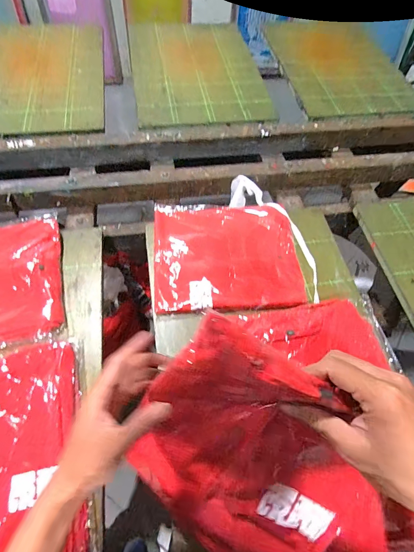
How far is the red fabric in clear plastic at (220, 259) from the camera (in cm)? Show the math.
Opposite edges: (153, 266), (300, 266)
Actual size ≈ 29.5 cm
Apparent size = 300 - 153 = 147 px
Focal length ≈ 330 px
Depth = focal length × actual size / apparent size = 330 × 29.5 / 147 = 66.2 cm
